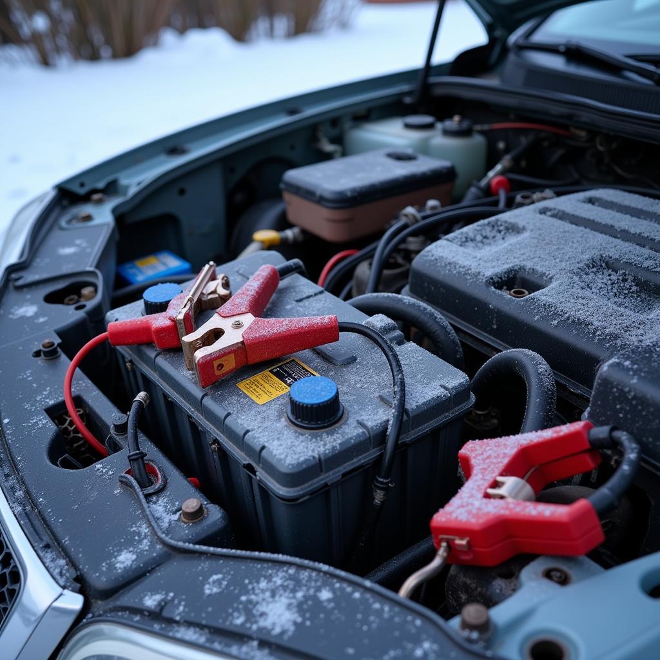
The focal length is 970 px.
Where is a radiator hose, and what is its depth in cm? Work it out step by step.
Position in the image: (532, 383)
Edge pixels: (485, 362), (554, 408)
Apparent span = √((554 - 485)² + (408 - 362)²) = 83 px
Actual span ≈ 6.4 cm
Distance from the camera = focal length × actual span / apparent span = 970 × 6.4 / 83 = 74.8 cm
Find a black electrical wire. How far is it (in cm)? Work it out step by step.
Position in the image: (388, 441)
Edge pixels: (357, 568), (385, 338)
Apparent span = √((385 - 357)² + (568 - 338)²) = 232 px
Actual span ≈ 16.9 cm
Distance from the camera = focal length × actual span / apparent span = 970 × 16.9 / 232 = 70.7 cm
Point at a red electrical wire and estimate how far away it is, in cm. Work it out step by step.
Position in the image: (71, 396)
Edge pixels: (82, 347), (100, 454)
Apparent span = √((100 - 82)² + (454 - 347)²) = 109 px
Actual span ≈ 9.2 cm
Distance from the camera = focal length × actual span / apparent span = 970 × 9.2 / 109 = 81.9 cm
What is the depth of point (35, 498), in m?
0.73
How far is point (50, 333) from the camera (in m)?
0.93
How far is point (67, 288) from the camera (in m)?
1.02
